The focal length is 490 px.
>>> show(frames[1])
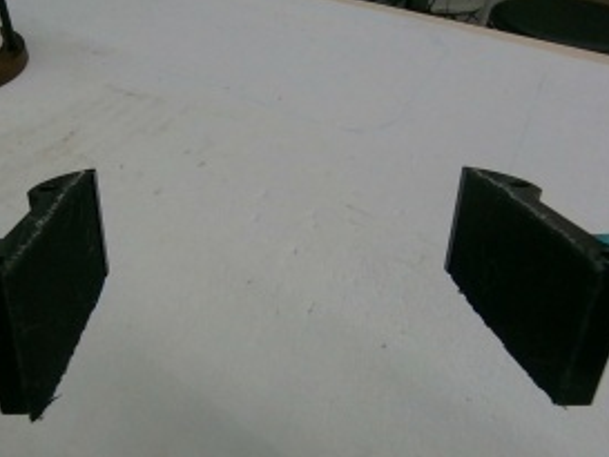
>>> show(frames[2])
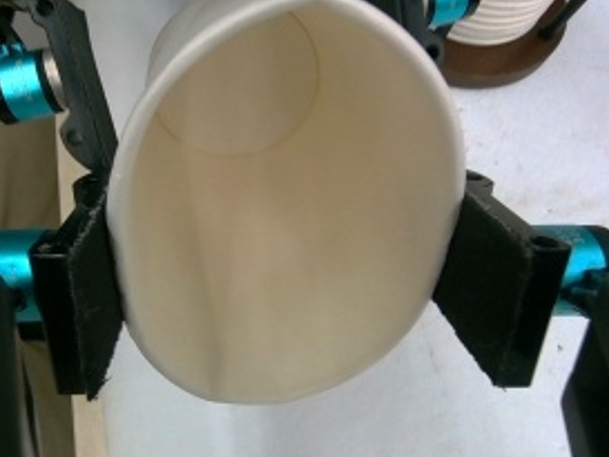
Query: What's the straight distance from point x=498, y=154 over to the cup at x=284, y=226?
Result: 16.5 centimetres
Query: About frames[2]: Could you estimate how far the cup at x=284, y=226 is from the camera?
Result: 13.7 centimetres
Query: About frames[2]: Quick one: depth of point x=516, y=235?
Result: 8.2 centimetres
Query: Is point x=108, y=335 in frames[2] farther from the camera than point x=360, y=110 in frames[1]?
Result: Nope
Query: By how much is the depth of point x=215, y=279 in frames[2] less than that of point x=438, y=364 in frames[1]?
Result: 7.5 centimetres
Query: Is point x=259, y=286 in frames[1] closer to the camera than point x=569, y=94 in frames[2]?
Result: Yep
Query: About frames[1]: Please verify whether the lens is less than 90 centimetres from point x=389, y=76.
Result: Yep
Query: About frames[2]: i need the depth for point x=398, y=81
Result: 9.0 centimetres
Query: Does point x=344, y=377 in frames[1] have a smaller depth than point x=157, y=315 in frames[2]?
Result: Nope
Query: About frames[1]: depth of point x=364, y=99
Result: 33.2 centimetres
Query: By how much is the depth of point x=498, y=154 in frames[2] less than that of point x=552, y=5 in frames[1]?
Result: 86.8 centimetres
